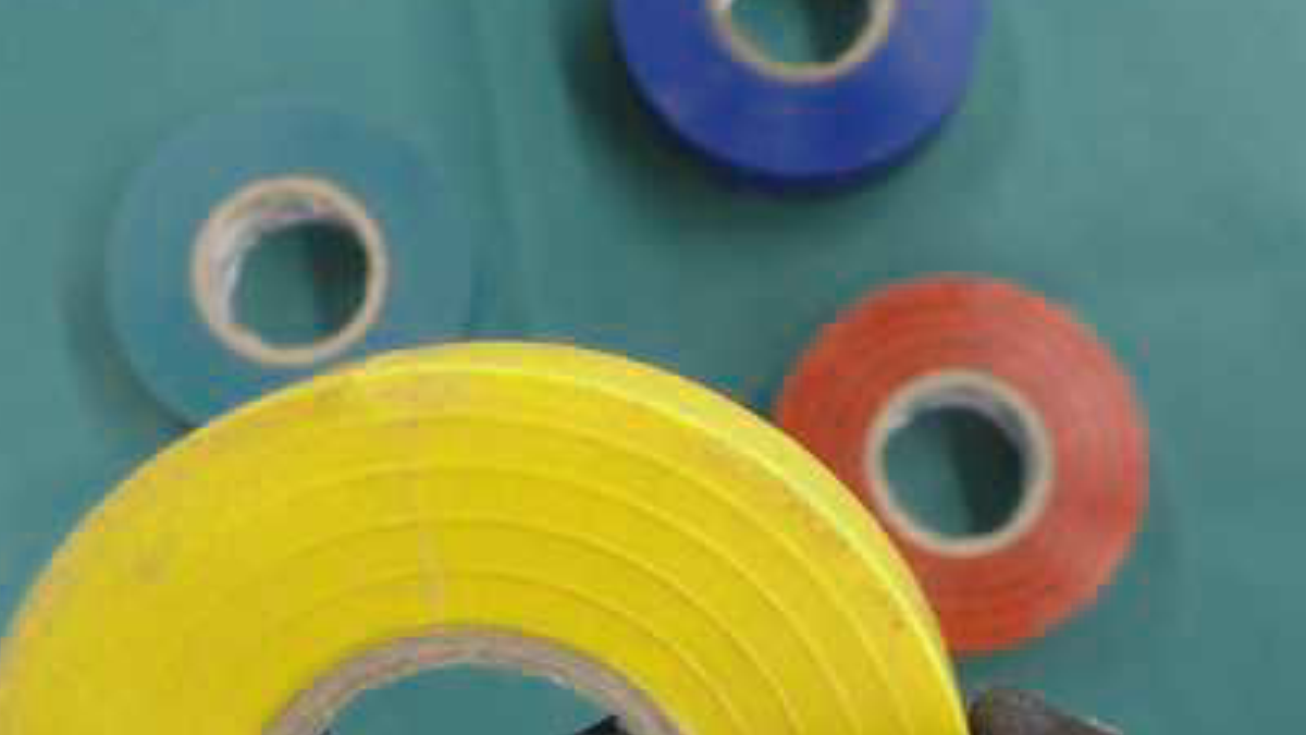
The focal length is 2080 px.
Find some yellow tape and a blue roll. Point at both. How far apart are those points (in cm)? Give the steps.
Yellow tape: at (579, 501), depth ≈ 14.1 cm
Blue roll: at (788, 125), depth ≈ 42.4 cm
Difference in the image plane ≈ 10.1 cm
Depth difference = 42.4 − 14.1 = 28.3 cm
Distance = √(difference in the image plane² + depth difference²) = √(10.1² + 28.3²) = 30.0 cm
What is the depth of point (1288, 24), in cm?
45.0
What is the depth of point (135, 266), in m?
0.42
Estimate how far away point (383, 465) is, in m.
0.14
